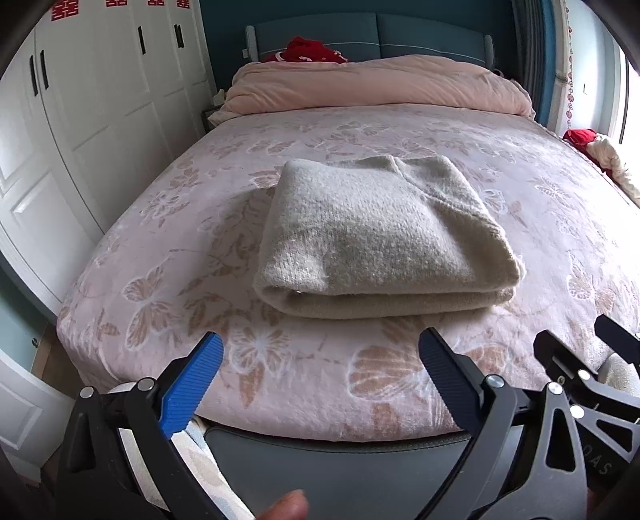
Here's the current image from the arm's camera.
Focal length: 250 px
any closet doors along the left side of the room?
Yes, there are white panelled closet doors on the left.

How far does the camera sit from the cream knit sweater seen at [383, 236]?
8.3in.

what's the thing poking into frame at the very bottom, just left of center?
A fingertip

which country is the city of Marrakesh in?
Morocco

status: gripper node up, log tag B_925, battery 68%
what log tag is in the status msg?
B_925

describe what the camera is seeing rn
A bedroom with a folded cream fabric item on a pink floral bed, white wardrobes on the left, and black gripper parts in the foreground.

